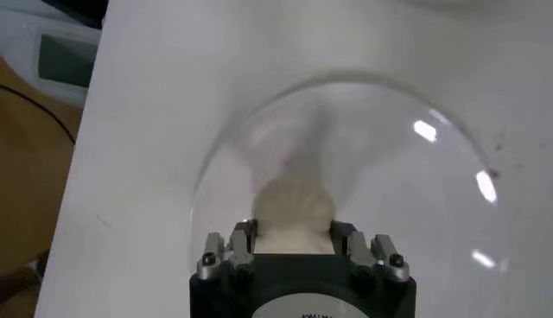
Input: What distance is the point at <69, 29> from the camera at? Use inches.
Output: 30.9 in.
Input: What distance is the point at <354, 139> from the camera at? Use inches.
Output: 11.6 in.
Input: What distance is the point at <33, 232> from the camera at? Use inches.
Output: 38.7 in.
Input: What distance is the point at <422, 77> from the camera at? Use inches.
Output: 12.1 in.
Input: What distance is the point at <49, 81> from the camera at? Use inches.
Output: 31.8 in.
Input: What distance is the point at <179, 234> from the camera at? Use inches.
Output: 11.6 in.
